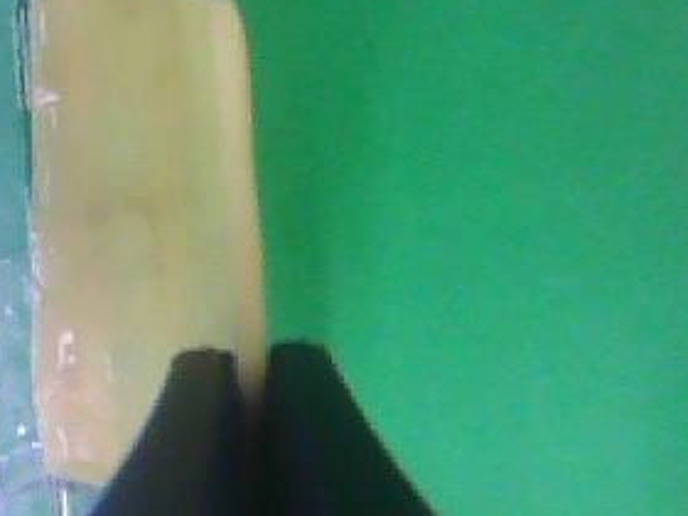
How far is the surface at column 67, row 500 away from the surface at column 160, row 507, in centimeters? 12.2 centimeters
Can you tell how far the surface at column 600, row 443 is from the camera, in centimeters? 21.5 centimeters
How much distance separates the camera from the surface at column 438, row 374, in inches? 8.2 inches
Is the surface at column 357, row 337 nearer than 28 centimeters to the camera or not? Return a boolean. true
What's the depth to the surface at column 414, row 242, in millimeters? 202 millimeters
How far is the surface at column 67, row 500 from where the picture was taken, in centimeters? 20.4 centimeters
